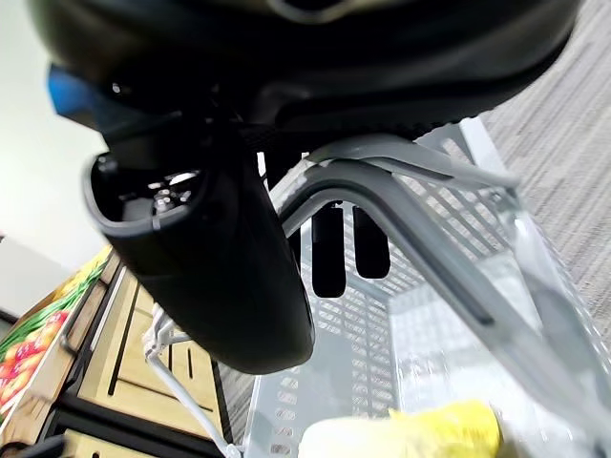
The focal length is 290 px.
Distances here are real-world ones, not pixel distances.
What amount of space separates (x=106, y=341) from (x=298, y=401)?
3.201ft

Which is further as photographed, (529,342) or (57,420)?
(57,420)

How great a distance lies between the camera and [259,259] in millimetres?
63

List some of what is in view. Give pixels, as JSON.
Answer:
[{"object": "vegetable", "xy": [410, 433]}]

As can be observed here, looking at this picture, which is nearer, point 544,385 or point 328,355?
point 544,385

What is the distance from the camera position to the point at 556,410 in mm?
123

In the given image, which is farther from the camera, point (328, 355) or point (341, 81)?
point (328, 355)

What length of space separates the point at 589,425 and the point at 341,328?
238 mm

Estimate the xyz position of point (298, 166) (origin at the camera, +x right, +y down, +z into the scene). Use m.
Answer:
(-0.002, -0.020, 0.079)

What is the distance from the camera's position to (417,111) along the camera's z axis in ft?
0.182

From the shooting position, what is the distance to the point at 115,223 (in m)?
0.055

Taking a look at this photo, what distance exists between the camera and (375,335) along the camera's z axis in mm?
394

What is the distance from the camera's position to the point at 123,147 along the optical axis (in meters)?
0.055

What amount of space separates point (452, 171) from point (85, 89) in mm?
128

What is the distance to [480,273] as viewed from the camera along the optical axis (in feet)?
0.261

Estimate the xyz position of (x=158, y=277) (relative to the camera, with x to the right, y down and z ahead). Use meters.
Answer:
(-0.030, 0.008, 0.059)

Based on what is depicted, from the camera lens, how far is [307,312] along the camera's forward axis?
0.080m

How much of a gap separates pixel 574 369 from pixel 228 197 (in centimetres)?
22.1
